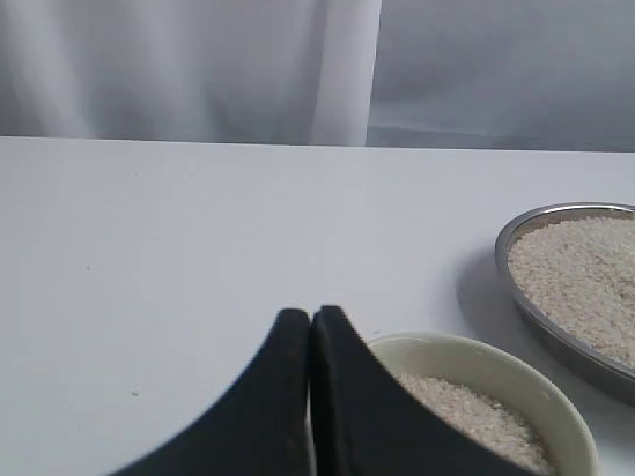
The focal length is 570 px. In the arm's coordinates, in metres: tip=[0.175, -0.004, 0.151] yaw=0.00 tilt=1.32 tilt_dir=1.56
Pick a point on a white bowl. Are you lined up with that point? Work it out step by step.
White bowl: at (568, 411)
Going straight down, the gripper lands: below the picture
Gap right in the picture ≈ 0.133 m
Gap up in the picture ≈ 0.095 m
Picture right, in the arm's axes = (cos(yaw), sin(yaw)) = (cos(0.00), sin(0.00)) = (1.000, 0.000)
Picture up, in the arm's axes = (-sin(yaw), cos(yaw)) = (0.000, 1.000)
Move = gap right · picture right + gap up · picture up = 0.133 · (1.000, 0.000) + 0.095 · (0.000, 1.000) = (0.133, 0.095) m
Target = tip + move = (0.175, -0.004) + (0.133, 0.095) = (0.308, 0.091) m
Length of the move = √(0.133² + 0.095²) = 0.163 m
Lined up (within 0.02 m)? 0.163 ≥ 0.02, so no
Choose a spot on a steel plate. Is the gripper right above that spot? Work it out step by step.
Steel plate: at (516, 237)
Going straight down, the gripper lands: below the picture
Gap right in the picture ≈ 0.170 m
Gap up in the picture ≈ 0.275 m
Picture right, in the arm's axes = (cos(yaw), sin(yaw)) = (cos(0.00), sin(0.00)) = (1.000, 0.000)
Picture up, in the arm's axes = (-sin(yaw), cos(yaw)) = (0.000, 1.000)
Move = gap right · picture right + gap up · picture up = 0.170 · (1.000, 0.000) + 0.275 · (0.000, 1.000) = (0.170, 0.275) m
Target = tip + move = (0.175, -0.004) + (0.170, 0.275) = (0.345, 0.271) m
Length of the move = √(0.170² + 0.275²) = 0.323 m
Lined up (within 0.02 m)? 0.323 ≥ 0.02, so no
